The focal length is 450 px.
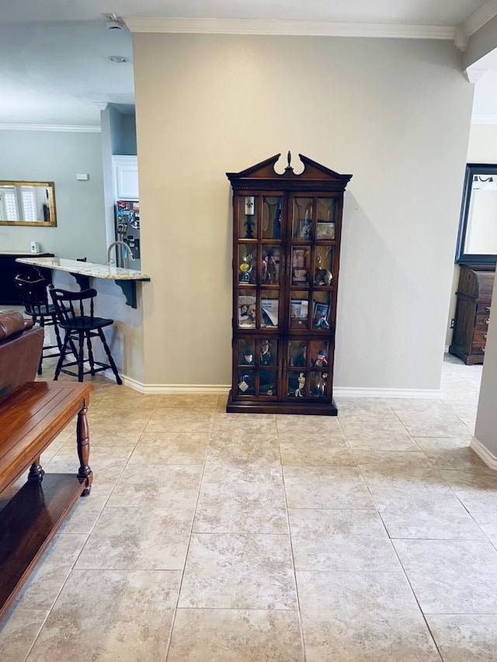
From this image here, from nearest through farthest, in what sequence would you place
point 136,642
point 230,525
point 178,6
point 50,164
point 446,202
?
point 136,642 < point 230,525 < point 178,6 < point 446,202 < point 50,164

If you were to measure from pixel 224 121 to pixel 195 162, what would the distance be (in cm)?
36

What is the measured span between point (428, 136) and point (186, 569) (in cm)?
327

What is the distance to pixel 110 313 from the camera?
3.99 meters

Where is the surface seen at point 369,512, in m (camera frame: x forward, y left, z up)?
(2.20, -0.59, -0.89)

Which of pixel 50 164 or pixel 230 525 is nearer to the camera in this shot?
pixel 230 525

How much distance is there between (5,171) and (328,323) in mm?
6030

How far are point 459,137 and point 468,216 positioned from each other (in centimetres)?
170

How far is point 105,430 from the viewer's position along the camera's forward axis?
3061mm

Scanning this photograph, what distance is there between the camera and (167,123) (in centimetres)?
331

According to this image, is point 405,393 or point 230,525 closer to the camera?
point 230,525

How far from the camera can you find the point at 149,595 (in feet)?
5.49

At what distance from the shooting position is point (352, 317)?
3609 mm

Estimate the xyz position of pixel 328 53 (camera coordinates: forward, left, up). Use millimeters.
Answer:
(3215, -578, 1999)

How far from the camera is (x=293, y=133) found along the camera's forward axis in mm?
3328

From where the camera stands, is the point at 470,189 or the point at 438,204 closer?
the point at 438,204

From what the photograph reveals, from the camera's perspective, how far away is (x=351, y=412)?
3.44 m

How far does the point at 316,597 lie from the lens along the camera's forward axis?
66.2 inches

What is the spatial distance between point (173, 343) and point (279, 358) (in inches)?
36.0

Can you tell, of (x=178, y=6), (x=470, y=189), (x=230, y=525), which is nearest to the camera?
(x=230, y=525)

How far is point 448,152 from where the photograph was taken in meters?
3.36

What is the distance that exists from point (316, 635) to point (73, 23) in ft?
12.9

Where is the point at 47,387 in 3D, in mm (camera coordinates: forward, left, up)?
(2184, 980, -277)
